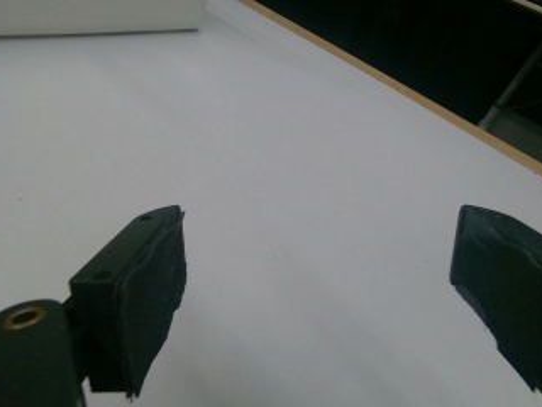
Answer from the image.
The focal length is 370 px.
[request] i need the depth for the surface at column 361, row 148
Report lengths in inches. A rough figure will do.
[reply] 12 inches.
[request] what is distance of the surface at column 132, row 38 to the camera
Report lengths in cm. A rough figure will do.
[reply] 35 centimeters.
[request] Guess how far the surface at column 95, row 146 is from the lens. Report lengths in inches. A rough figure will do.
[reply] 9 inches.
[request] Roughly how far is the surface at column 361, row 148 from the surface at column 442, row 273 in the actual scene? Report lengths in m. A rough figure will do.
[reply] 0.13 meters.
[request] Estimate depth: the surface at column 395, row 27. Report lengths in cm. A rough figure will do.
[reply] 148 centimeters.
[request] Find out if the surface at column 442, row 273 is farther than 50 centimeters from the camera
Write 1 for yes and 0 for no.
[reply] 0
